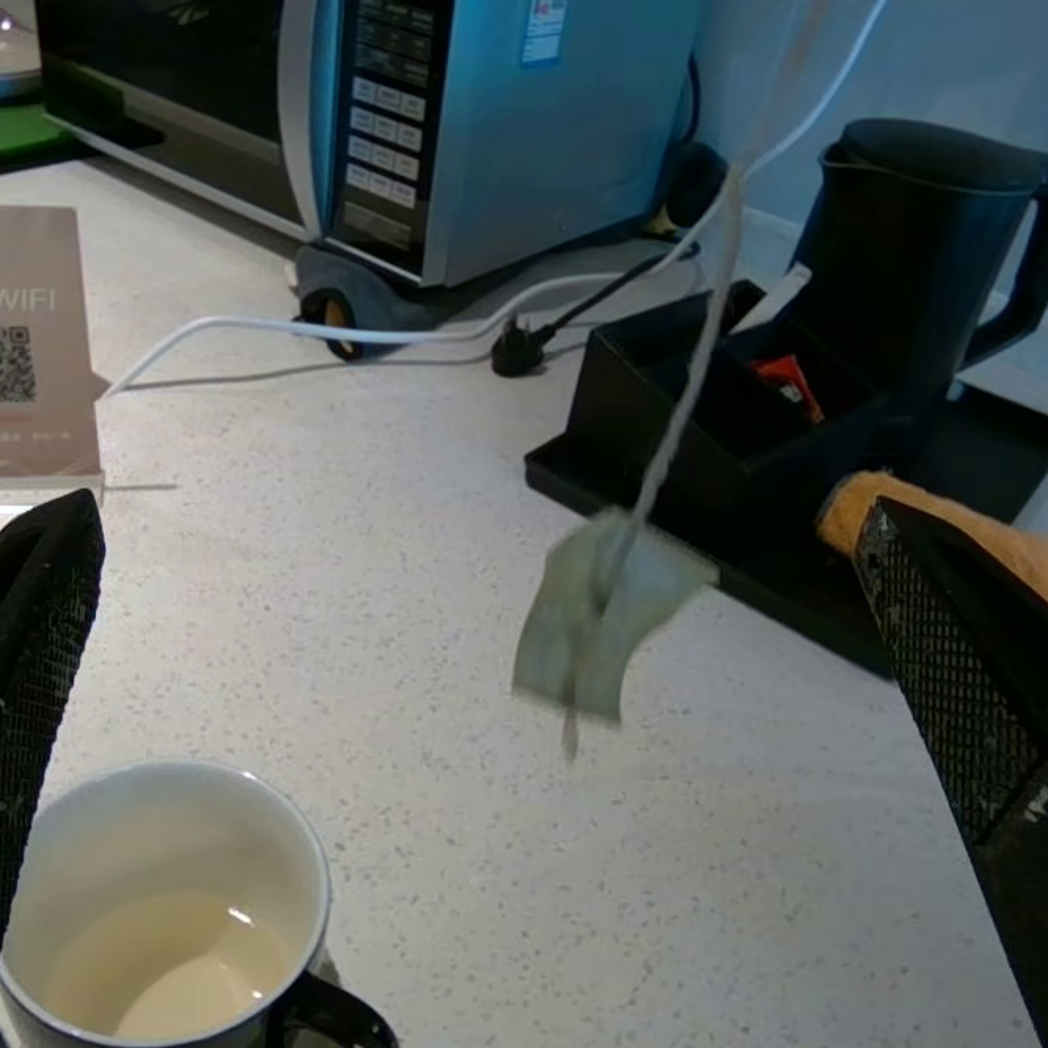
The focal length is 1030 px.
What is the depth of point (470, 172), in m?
0.71
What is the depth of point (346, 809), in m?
0.42
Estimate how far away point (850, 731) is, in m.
0.49
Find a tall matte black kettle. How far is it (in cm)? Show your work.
Position in the image: (924, 198)
Endpoints: (894, 396), (967, 134)
Size in the image = √((967 − 894)² + (396 − 134)²) = 272 px
Physical size ≈ 15.5 cm
Distance from the camera = focal length × physical size / size in the image = 1030 × 15.5 / 272 = 58.7 cm
